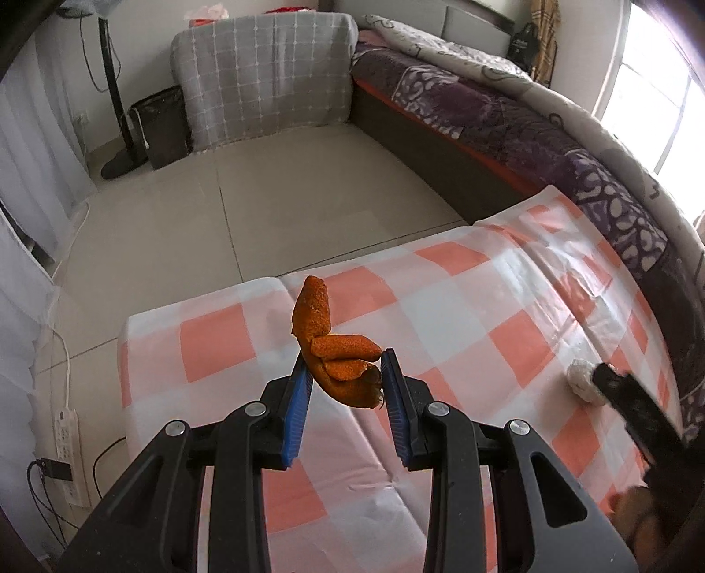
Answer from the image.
As the crow flies, the orange peel located at column 335, row 348 to the checked desk located at column 462, row 309 is 0.15 m.
The camera is separated from the checked desk located at column 462, row 309 by 0.21 m.
The camera is separated from the orange peel located at column 335, row 348 by 0.10 m.
The distance separating point column 217, row 180 and point column 416, row 209 is roughly 0.61 m.
The z-distance from the camera to point column 281, row 232 is 0.62 m.
From the lens, point column 137, row 375 is about 0.15 m away.
